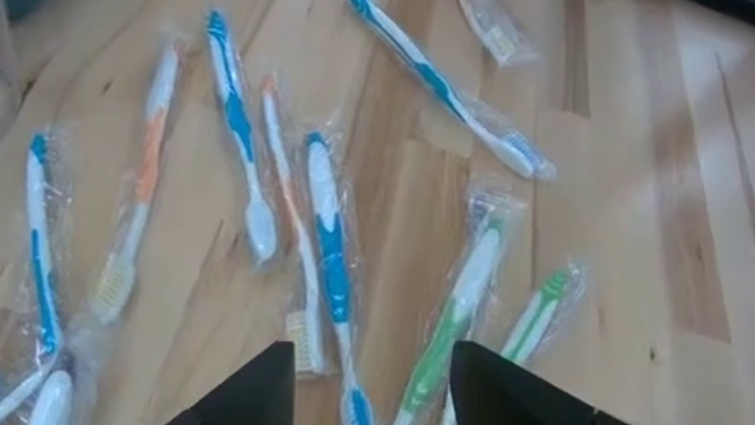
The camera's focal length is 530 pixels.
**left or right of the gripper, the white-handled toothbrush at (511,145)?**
Right

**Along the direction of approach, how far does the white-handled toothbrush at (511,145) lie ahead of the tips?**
About 26.3 centimetres

